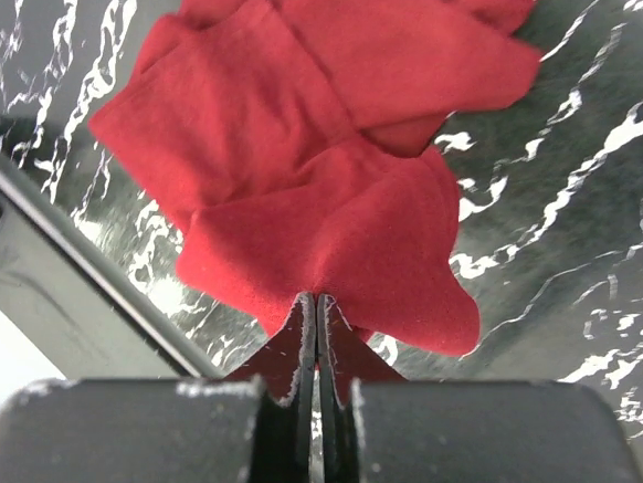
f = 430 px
- the point at <448, 407> depth value: 3.2 cm
- the point at <624, 234> distance to camera: 27.8 cm
- the point at <106, 217> z distance from camera: 40.6 cm
- depth at the point at <541, 223>: 29.2 cm
